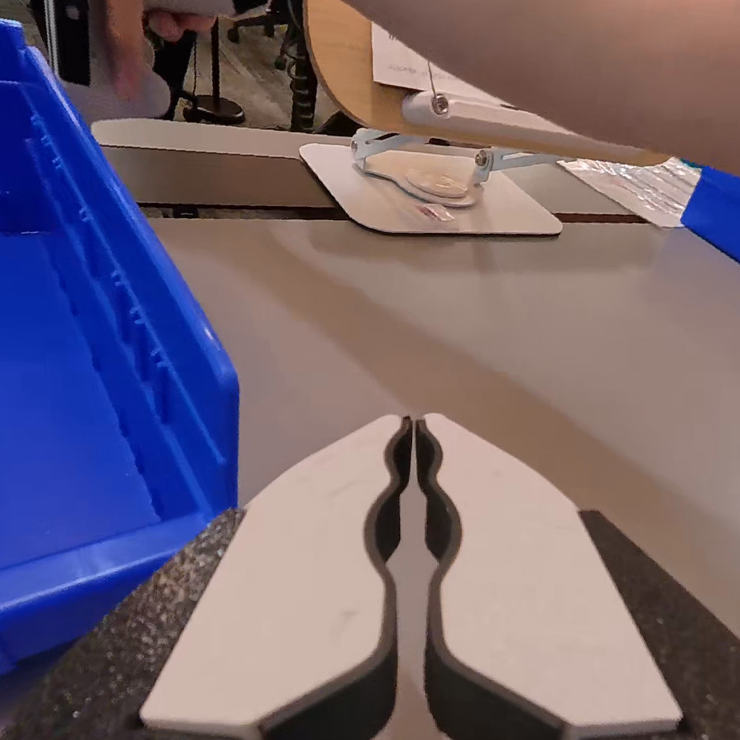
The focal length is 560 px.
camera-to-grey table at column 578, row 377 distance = 36.8 cm
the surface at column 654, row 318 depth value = 46.0 cm
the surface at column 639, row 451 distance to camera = 31.8 cm
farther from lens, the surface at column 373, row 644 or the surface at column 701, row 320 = The surface at column 701, row 320
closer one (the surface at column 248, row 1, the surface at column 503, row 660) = The surface at column 503, row 660
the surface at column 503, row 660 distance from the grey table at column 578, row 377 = 33.0 cm
